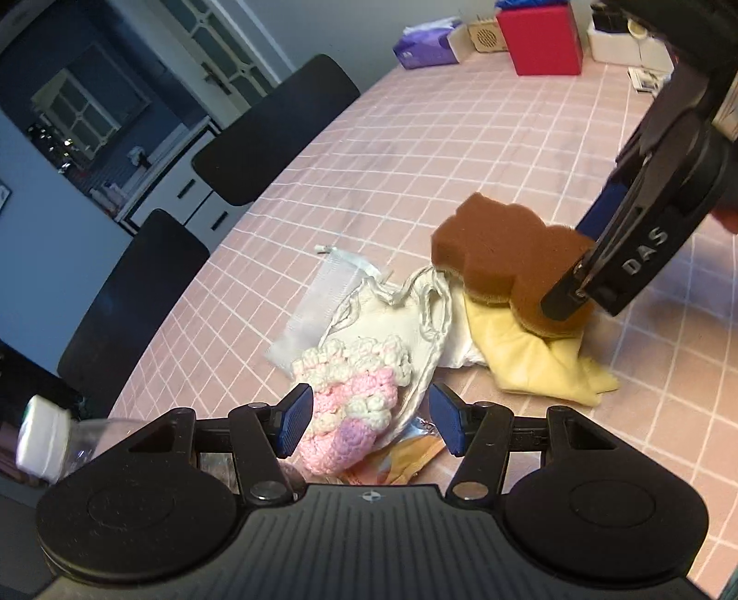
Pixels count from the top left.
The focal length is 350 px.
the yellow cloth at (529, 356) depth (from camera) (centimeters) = 20.1
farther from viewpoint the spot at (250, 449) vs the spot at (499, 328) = spot at (499, 328)
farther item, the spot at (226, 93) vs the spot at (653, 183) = spot at (226, 93)
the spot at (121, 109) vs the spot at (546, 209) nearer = spot at (546, 209)
